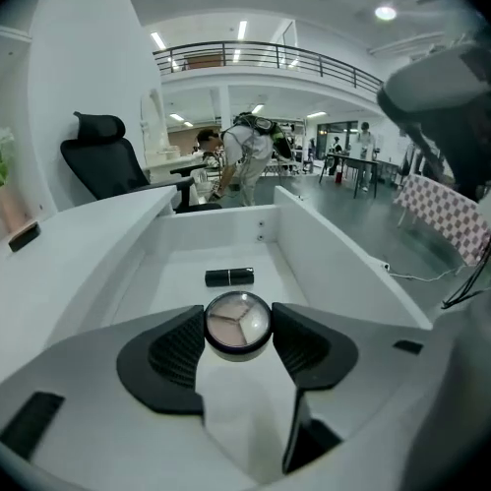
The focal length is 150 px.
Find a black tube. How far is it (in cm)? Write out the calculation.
Pixel: (228, 276)
Edge pixels: (204, 279), (253, 275)
Apparent size = √((253 − 204)² + (279 − 275)²) = 49 px
Real size ≈ 7.2 cm
Distance from the camera = focal length × real size / apparent size = 150 × 7.2 / 49 = 22.0 cm
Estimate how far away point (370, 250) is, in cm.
127.6
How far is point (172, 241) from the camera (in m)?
0.282
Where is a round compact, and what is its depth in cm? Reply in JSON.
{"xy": [238, 326], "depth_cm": 8.5}
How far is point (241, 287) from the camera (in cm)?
21.4
